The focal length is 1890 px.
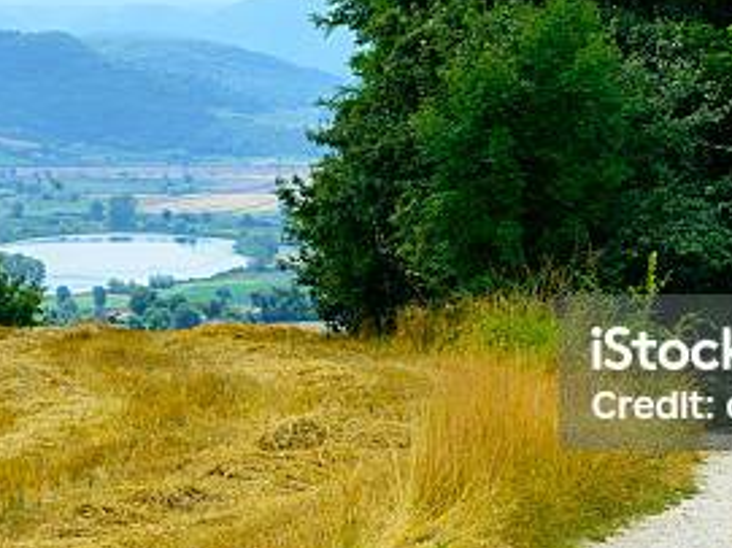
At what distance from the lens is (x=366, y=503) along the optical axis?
1447cm

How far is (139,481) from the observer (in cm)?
1917

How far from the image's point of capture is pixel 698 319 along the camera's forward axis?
29994 mm

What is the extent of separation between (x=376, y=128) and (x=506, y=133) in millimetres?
6966

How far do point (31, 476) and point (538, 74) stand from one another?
1374 centimetres

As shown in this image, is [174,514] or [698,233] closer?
[174,514]

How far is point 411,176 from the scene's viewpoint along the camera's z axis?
36005 mm

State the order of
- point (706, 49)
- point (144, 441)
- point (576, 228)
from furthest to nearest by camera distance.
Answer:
point (706, 49), point (576, 228), point (144, 441)

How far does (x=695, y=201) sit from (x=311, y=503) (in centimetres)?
1814

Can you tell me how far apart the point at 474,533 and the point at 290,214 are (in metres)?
31.9

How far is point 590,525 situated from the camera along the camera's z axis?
15664 millimetres

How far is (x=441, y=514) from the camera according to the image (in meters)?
14.1

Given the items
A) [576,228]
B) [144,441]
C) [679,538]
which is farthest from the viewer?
[576,228]

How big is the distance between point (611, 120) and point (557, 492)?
52.3 feet

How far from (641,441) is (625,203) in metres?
12.0

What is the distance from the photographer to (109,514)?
1724 centimetres

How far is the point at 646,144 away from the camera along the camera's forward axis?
32514mm

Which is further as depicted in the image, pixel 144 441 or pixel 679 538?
pixel 144 441

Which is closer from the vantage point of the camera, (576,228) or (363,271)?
(576,228)

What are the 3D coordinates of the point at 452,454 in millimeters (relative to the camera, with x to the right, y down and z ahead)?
(683, 1426, 14966)

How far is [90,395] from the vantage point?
1147 inches

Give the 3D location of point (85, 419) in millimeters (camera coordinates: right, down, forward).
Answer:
(-3781, 1959, 25648)

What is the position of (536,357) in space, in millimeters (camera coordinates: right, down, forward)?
(1877, 922, 20837)
